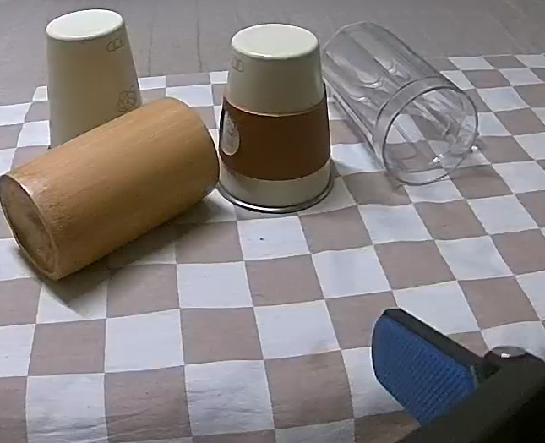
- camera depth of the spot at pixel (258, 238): 387 mm
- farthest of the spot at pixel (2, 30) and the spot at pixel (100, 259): The spot at pixel (2, 30)
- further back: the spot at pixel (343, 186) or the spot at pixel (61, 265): The spot at pixel (343, 186)
